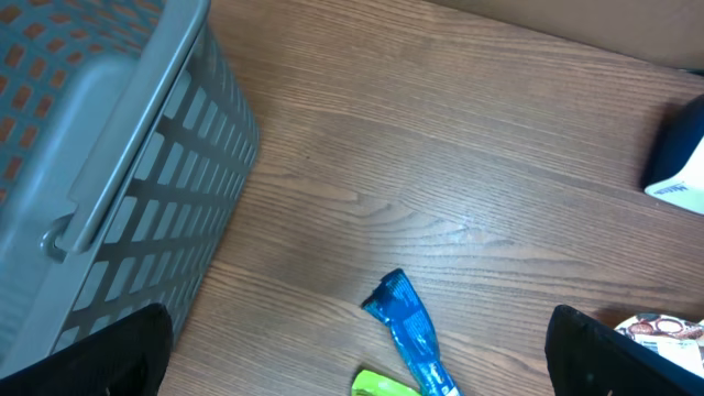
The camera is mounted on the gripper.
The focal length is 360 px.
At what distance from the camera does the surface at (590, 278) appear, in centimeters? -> 40.7 cm.
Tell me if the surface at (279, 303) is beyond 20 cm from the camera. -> Yes.
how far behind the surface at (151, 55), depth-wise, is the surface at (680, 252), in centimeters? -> 25.4 cm.
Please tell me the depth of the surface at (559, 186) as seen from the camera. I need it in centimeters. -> 41.9 cm.
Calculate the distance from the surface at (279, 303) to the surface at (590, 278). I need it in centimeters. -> 35.8 cm.
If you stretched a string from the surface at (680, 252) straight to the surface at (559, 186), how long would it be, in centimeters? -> 15.6 cm.
